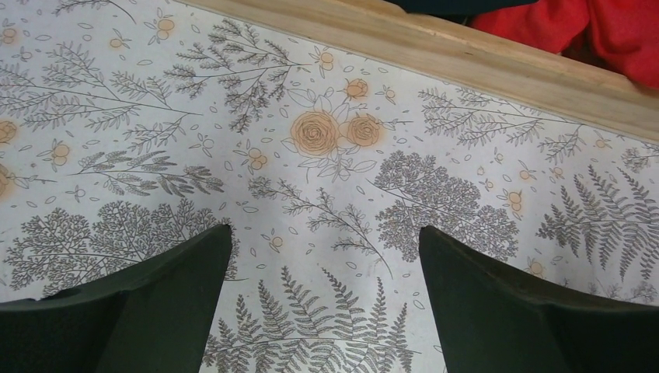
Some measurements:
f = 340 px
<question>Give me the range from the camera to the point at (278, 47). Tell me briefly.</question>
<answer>The estimated depth of the point at (278, 47) from the camera is 288 mm.</answer>
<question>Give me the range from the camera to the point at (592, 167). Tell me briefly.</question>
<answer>The estimated depth of the point at (592, 167) from the camera is 300 mm.</answer>
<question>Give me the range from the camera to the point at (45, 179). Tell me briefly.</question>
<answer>The estimated depth of the point at (45, 179) from the camera is 241 mm.</answer>
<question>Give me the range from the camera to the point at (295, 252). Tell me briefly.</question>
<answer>The estimated depth of the point at (295, 252) from the camera is 251 mm.</answer>
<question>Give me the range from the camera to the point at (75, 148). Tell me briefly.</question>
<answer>The estimated depth of the point at (75, 148) from the camera is 248 mm.</answer>
